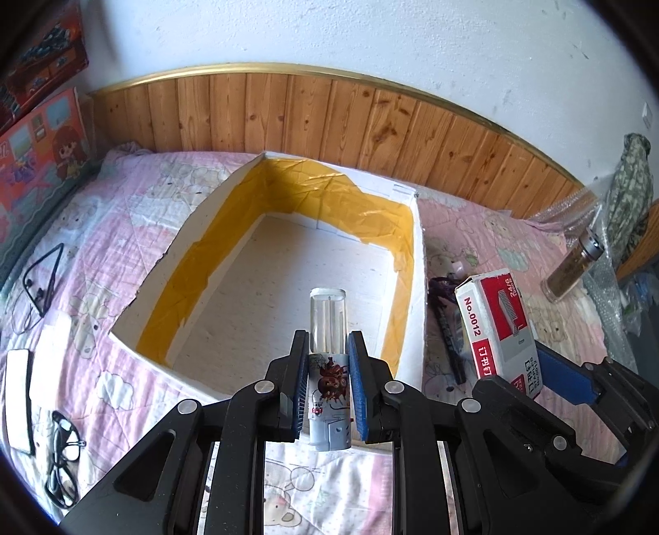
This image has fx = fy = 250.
Question: Tell me the distance between the camera and the white box located at (164, 263). Say it as you would aloud.
Answer: Nineteen centimetres.

Question: Can you tell if the spot at pixel (248, 391) is more than 3 centimetres away from the camera?
Answer: Yes.

Question: Could you estimate how far the slim tube located at (329, 358) is from the camera? Say it as you would aloud.
Answer: Eleven centimetres.

Question: Estimate how far from the lens the spot at pixel (383, 295) is. Say it as you would aloud.
Answer: Thirty-four centimetres.

Question: Which is more close to camera, the spot at pixel (299, 289) or the spot at pixel (492, 234)?
Answer: The spot at pixel (299, 289).

